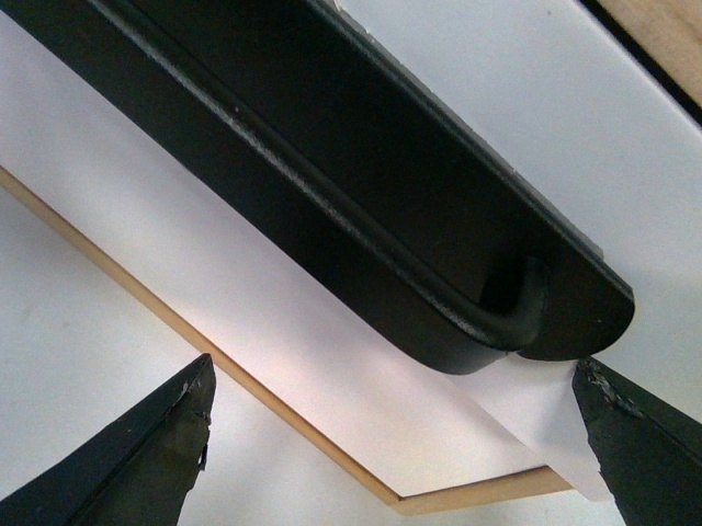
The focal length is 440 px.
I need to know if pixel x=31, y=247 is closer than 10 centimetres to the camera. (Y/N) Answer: N
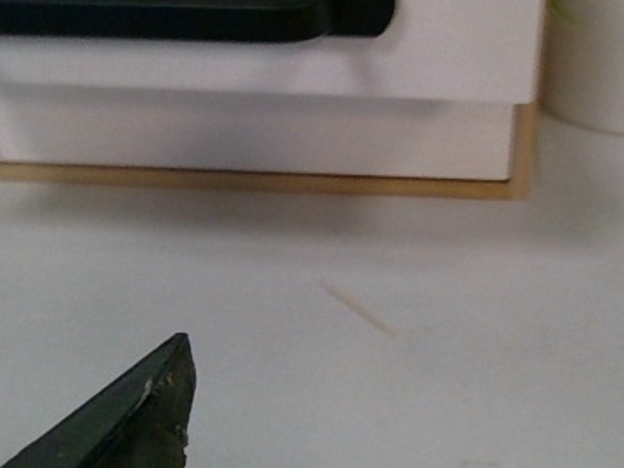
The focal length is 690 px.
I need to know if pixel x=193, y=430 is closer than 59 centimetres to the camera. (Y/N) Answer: Y
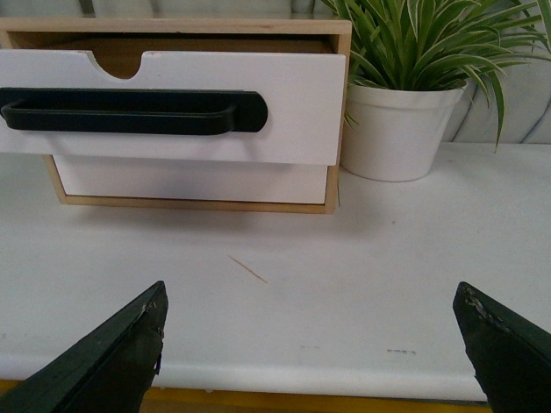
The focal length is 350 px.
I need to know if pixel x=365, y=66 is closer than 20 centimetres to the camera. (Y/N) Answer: N
